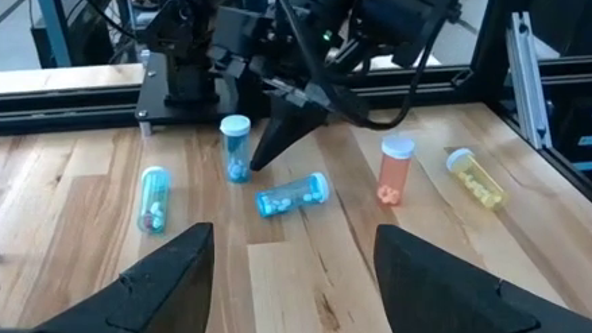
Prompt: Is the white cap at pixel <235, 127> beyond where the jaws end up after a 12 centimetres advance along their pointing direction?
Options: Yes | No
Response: Yes

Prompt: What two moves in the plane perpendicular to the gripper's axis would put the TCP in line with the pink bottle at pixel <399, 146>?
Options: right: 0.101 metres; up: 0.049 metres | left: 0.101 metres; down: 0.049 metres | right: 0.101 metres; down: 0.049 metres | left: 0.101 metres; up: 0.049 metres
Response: right: 0.101 metres; down: 0.049 metres

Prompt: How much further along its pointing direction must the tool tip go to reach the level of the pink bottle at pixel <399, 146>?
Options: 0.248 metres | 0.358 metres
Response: 0.248 metres

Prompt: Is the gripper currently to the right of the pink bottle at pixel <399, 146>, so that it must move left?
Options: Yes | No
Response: No

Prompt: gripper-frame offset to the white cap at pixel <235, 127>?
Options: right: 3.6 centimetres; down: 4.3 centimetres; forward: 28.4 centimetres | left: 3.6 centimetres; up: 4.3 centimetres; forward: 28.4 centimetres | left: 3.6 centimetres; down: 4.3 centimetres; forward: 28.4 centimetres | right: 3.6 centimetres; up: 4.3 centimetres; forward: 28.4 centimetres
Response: left: 3.6 centimetres; down: 4.3 centimetres; forward: 28.4 centimetres

